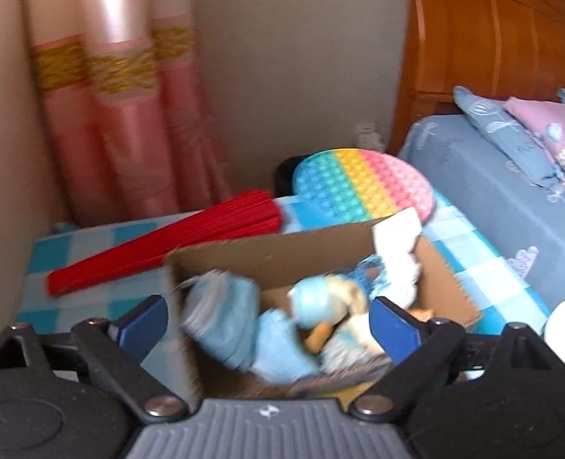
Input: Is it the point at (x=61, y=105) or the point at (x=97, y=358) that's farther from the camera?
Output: The point at (x=61, y=105).
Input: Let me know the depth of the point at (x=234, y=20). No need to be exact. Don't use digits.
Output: Eight hundred seventy-five millimetres.
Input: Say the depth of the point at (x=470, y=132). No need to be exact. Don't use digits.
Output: Nine hundred sixty-seven millimetres.
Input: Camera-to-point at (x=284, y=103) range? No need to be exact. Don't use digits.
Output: One thousand eighty-seven millimetres.
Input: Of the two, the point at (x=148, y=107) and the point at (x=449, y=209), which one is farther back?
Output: The point at (x=449, y=209).
